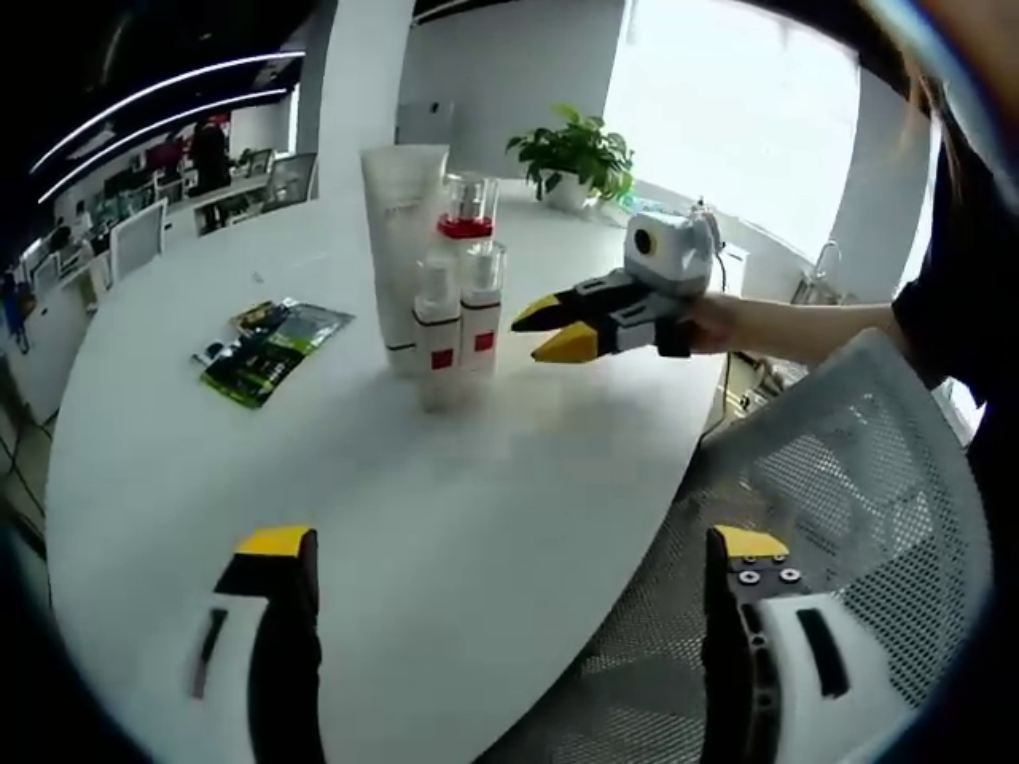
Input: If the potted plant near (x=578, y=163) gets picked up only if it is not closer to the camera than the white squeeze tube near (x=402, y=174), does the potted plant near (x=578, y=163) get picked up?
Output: yes
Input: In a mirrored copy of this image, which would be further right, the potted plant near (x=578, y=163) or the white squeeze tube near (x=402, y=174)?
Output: the white squeeze tube
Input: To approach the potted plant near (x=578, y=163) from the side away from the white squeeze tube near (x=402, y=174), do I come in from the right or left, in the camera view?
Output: right
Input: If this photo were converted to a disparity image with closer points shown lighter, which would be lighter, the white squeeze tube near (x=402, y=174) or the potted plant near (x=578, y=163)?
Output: the white squeeze tube
